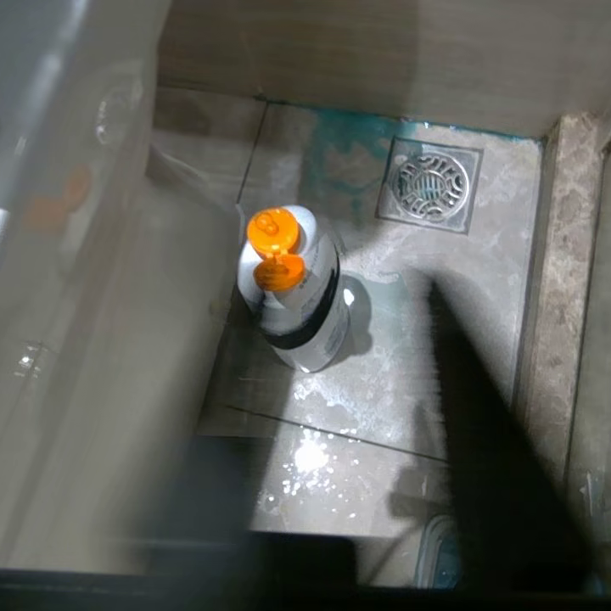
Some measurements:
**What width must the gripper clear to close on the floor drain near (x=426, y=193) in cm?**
about 9.4 centimeters

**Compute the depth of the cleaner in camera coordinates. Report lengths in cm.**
about 32.3 centimeters

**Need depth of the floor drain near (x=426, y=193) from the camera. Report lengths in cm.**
about 60.2 centimeters

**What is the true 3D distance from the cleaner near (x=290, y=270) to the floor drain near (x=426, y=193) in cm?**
about 33.1 centimeters

